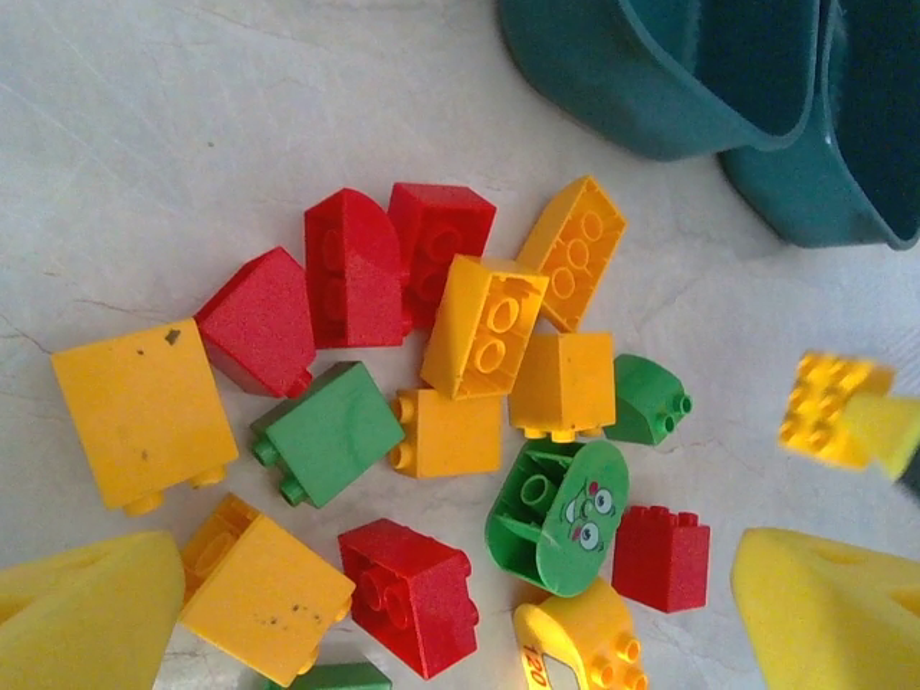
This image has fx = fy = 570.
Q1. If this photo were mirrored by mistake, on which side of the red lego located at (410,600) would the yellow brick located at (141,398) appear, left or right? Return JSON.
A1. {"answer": "right"}

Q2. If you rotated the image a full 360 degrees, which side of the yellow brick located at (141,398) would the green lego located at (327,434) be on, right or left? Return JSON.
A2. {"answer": "right"}

